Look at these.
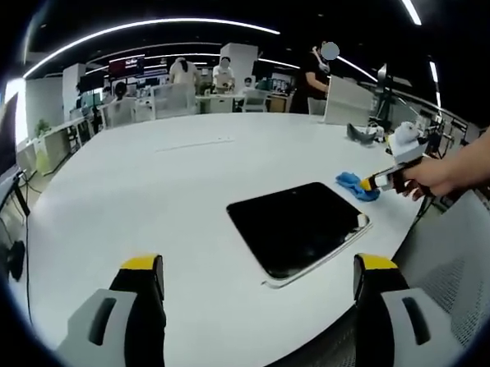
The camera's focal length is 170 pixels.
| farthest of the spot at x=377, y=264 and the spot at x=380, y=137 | spot at x=380, y=137 |
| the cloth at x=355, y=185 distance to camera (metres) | 0.36 |
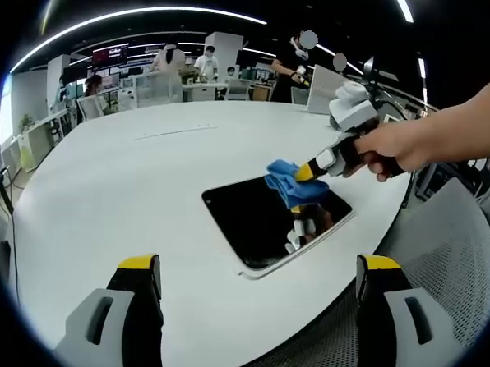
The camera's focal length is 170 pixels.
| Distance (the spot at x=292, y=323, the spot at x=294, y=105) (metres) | 1.47 |
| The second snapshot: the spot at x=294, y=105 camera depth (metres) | 1.31 |
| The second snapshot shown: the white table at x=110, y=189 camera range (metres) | 0.29 |
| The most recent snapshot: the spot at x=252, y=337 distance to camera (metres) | 0.12 |
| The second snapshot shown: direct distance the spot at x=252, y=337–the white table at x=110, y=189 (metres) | 0.36 |
